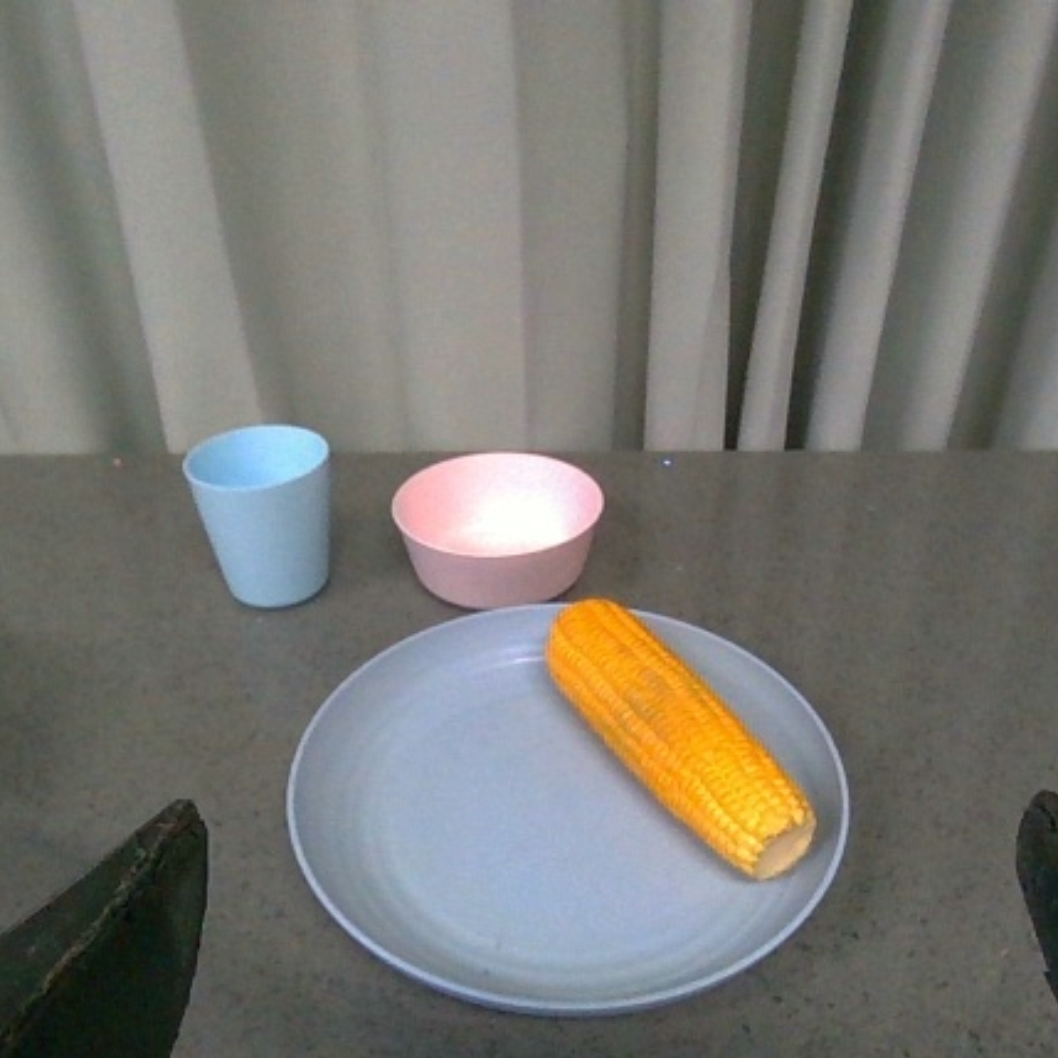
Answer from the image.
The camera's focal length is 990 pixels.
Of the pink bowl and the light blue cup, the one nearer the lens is the light blue cup.
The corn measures 4.7 centimeters across.
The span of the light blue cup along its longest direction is 10.4 centimeters.
